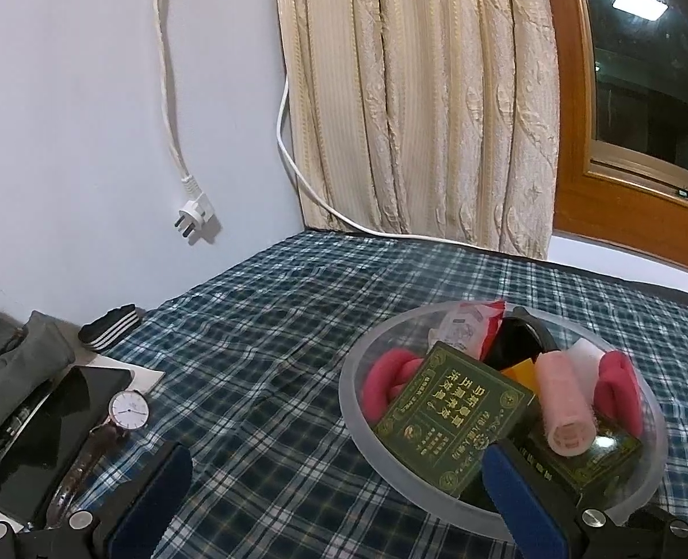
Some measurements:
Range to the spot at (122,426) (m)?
I'd estimate 0.194 m.
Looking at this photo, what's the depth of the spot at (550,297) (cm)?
Somewhere near 38.9 cm.
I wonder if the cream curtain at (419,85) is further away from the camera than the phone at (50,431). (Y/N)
Y
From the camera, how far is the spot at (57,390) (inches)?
It's 9.1 in away.
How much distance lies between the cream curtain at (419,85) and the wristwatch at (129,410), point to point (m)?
Around 0.531 m.
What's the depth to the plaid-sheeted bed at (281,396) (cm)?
Around 23.7 cm.
